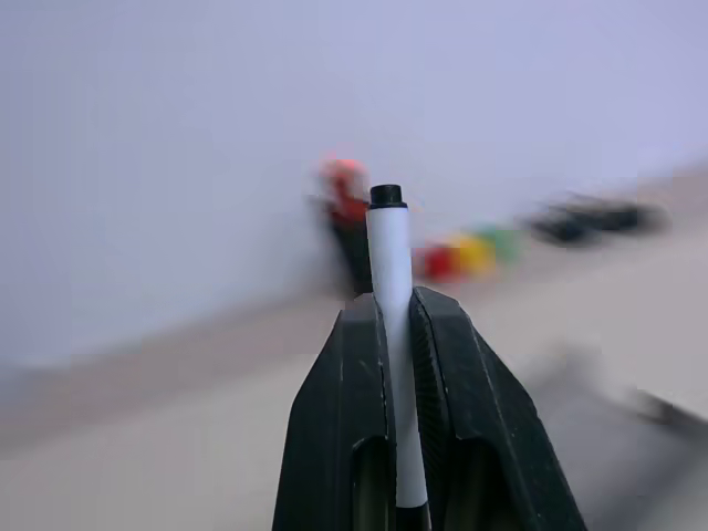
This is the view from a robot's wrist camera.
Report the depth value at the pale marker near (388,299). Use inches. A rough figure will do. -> 4
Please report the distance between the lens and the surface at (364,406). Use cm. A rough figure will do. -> 6
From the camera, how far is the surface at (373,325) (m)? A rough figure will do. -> 0.08
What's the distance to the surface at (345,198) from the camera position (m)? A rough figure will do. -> 0.54
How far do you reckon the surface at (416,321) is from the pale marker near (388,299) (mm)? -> 10
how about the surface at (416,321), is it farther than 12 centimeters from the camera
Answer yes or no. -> no
